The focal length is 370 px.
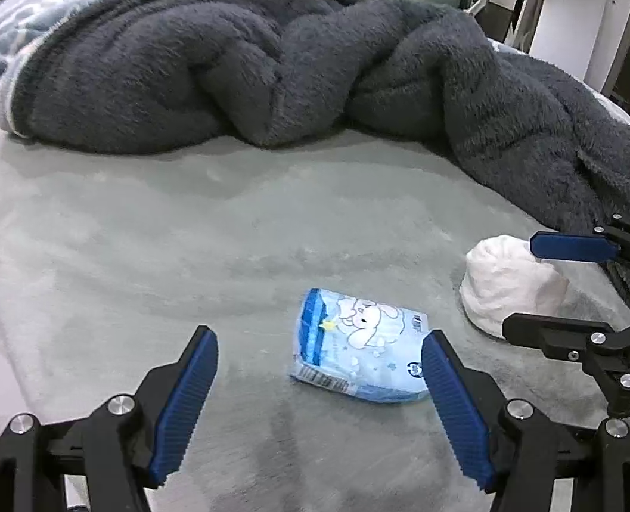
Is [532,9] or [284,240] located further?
[532,9]

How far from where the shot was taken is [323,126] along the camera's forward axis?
0.37m

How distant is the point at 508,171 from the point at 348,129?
0.618 ft

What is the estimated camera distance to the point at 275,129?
1.124 ft

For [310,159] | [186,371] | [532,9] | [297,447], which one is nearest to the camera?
[186,371]

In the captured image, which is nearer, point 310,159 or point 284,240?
point 284,240

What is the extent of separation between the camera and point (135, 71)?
0.829 feet

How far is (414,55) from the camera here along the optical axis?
1.027ft

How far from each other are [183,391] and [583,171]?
0.40m

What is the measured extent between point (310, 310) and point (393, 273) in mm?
78

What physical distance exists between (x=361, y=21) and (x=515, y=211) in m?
0.26

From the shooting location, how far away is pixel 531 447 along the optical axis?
62mm

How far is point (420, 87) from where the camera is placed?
1.100 feet

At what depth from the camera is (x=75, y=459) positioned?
2.48 inches

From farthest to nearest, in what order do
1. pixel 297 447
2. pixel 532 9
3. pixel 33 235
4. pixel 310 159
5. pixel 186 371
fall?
pixel 532 9
pixel 310 159
pixel 33 235
pixel 297 447
pixel 186 371

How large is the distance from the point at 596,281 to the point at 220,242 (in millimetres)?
342

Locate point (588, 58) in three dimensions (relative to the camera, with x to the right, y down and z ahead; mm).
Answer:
(1723, -1213, 1562)

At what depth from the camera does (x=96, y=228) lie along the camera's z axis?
0.796ft

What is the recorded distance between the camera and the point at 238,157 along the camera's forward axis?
334 millimetres

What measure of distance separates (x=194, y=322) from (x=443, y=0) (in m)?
1.85

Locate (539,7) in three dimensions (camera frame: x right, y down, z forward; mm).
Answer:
(1382, -1502, 1534)

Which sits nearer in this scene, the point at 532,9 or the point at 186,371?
the point at 186,371

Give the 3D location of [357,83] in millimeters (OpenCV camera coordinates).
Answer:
(45, -182, 356)
